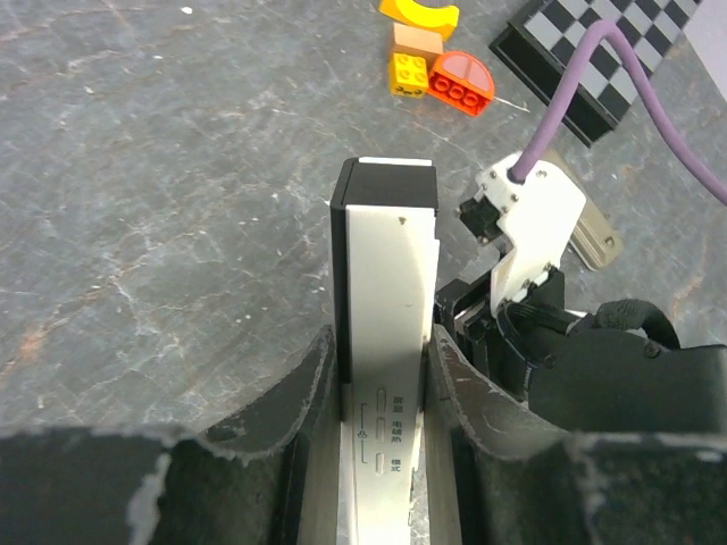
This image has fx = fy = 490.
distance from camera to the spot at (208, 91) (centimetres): 41
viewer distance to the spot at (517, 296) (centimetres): 26
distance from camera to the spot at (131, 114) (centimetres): 38
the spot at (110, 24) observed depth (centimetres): 40
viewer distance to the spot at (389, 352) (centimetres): 12
